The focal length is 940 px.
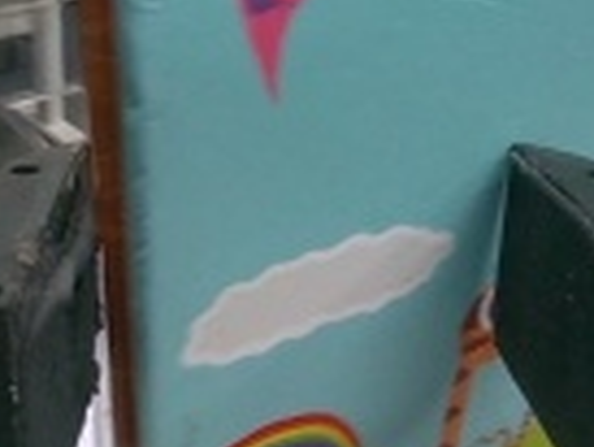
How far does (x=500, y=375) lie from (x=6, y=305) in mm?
69

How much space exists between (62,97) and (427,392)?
0.933 ft

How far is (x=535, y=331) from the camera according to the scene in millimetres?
95

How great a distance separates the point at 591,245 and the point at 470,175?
18 mm

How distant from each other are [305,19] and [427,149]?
0.069 ft

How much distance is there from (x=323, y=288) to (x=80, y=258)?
0.023 meters

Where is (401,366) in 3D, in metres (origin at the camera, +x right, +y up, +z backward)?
(0.011, -0.015, -0.102)

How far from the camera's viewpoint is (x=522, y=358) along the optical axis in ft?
0.323

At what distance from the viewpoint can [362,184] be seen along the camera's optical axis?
89 mm

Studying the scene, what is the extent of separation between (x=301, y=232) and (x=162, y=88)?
0.021m

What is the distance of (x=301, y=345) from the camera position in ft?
0.301

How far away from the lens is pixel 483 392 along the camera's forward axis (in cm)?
11.7

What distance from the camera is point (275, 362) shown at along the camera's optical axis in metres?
0.090

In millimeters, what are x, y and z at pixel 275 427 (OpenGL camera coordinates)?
(-2, -20, -93)

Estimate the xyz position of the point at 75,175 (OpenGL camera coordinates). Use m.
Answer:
(-0.022, 0.005, -0.093)

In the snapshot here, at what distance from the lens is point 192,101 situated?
2.93 inches

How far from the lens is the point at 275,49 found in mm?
78

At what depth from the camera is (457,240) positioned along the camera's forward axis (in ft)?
0.330
